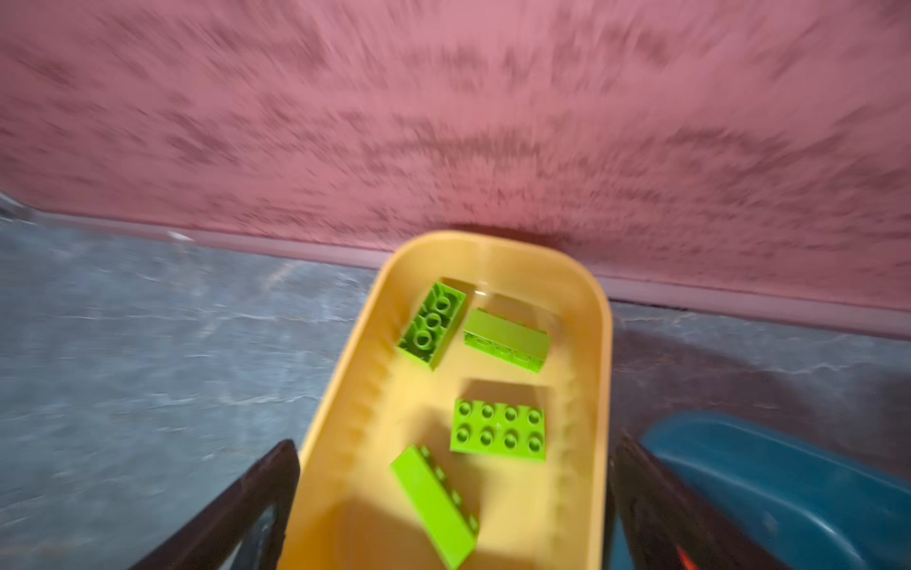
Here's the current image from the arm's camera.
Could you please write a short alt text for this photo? Four green toy bricks lie in a yellow-orange tub beside a blue one.
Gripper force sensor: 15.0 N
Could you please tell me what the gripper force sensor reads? 15.0 N
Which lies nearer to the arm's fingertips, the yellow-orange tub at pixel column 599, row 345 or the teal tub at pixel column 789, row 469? the yellow-orange tub
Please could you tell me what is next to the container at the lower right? A yellow-orange tub
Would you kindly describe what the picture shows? A gripper is above a yellow-orange tub holding four green toy bricks, with a blue tub to the right, a grey surface below and a pink surface behind.
